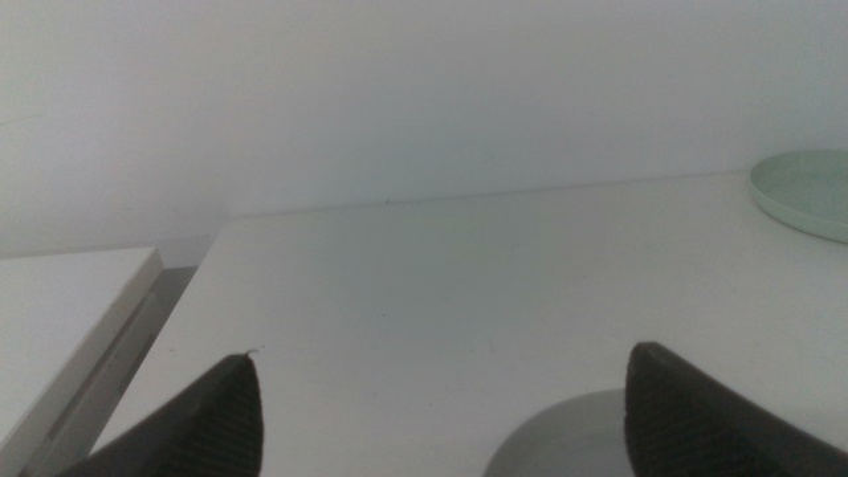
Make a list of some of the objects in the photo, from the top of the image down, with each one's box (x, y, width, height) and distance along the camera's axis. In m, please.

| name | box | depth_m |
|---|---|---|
| light green plate | [750, 150, 98, 92] | 0.594 |
| gray round plate | [484, 390, 149, 87] | 0.342 |

